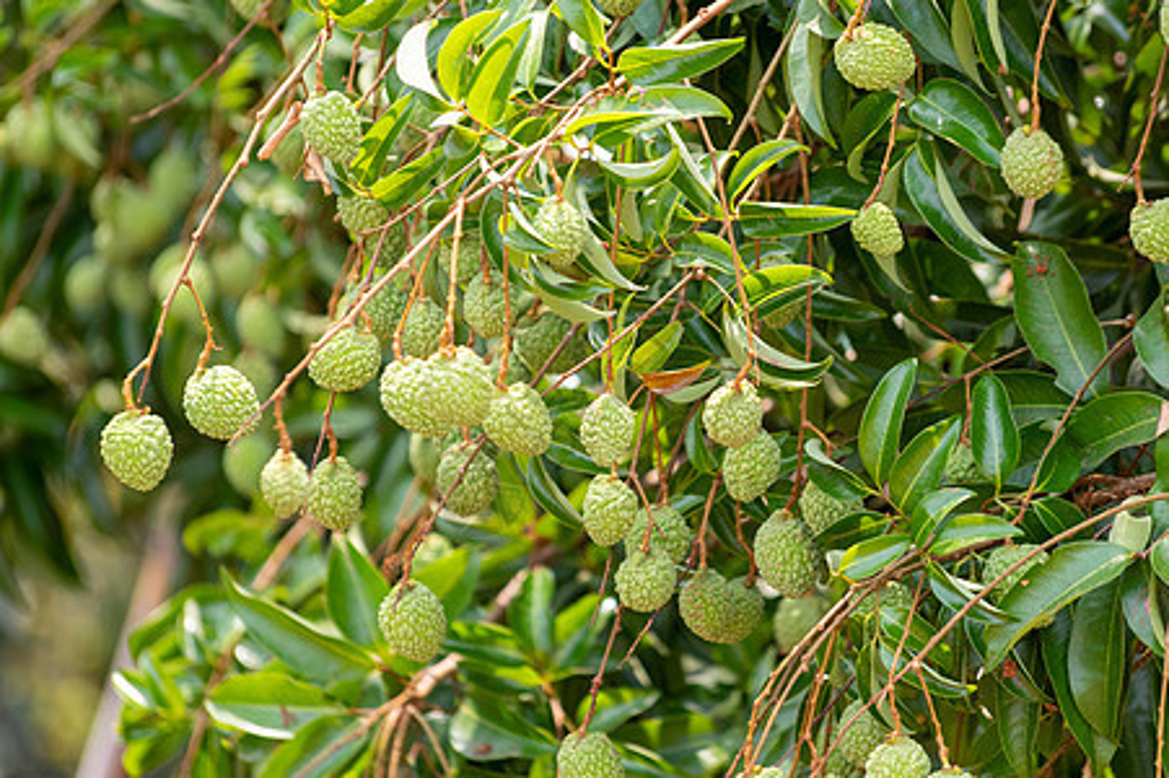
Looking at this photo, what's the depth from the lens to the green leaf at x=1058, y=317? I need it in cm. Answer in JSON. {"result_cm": 93.4}
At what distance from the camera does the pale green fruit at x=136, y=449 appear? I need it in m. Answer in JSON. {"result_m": 0.831}
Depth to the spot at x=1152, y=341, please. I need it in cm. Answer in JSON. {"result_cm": 90.6}
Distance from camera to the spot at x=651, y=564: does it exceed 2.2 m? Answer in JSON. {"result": false}
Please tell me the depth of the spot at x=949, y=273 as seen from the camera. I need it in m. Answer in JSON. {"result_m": 1.042}
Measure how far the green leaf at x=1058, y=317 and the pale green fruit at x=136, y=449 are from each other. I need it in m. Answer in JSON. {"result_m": 0.363}
